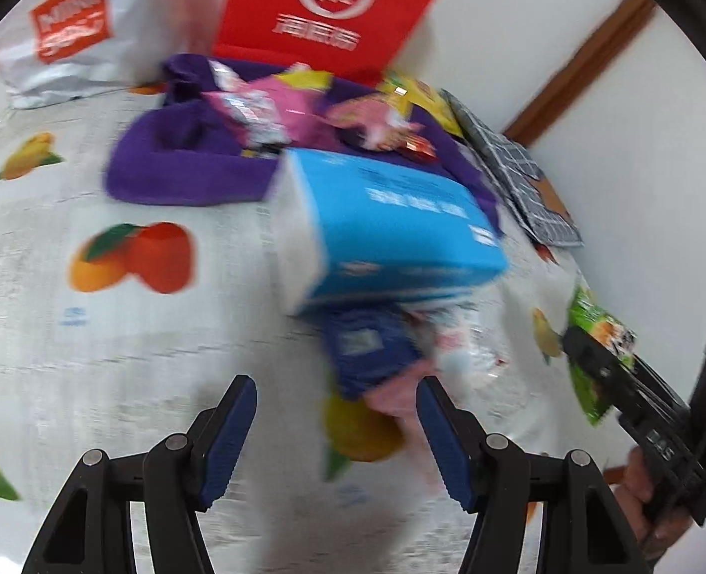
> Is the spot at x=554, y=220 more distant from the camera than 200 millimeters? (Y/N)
Y
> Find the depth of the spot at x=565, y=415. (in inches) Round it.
9 inches
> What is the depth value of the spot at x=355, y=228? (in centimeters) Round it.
15 centimeters
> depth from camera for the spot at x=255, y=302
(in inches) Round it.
7 inches
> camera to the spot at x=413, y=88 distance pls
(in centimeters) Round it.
40 centimeters
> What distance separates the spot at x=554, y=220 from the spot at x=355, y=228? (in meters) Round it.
0.46 meters
